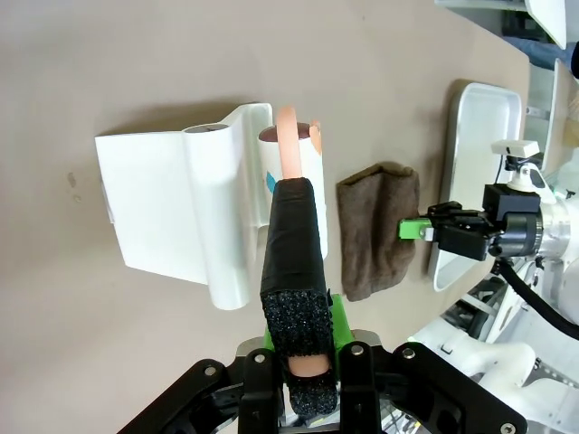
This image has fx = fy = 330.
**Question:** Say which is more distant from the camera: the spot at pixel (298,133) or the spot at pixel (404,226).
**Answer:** spot at pixel (404,226)

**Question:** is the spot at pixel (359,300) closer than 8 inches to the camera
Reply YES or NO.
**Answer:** NO

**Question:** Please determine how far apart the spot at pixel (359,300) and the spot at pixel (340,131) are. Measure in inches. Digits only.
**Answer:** 9.7

